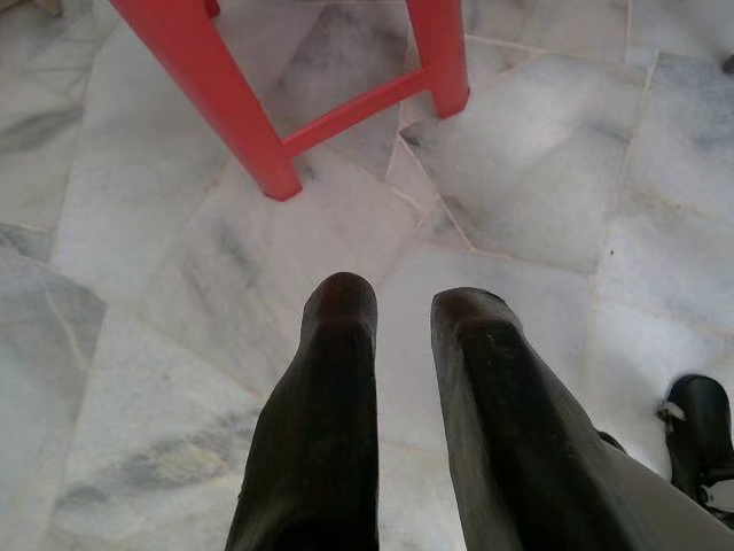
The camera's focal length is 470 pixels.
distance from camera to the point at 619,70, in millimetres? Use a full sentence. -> The point at 619,70 has a depth from the camera of 655 mm.
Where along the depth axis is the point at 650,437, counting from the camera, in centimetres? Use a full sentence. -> The distance between the lens and the point at 650,437 is 59.7 cm.
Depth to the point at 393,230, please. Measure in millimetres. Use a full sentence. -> Measured from the camera, the point at 393,230 is 678 mm away.
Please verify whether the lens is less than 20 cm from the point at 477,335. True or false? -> true
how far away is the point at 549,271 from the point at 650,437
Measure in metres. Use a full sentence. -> The distance separating the point at 650,437 and the point at 549,271 is roughly 0.247 m.
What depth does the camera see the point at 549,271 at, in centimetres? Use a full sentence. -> Relative to the camera, the point at 549,271 sits at a depth of 63.9 cm.
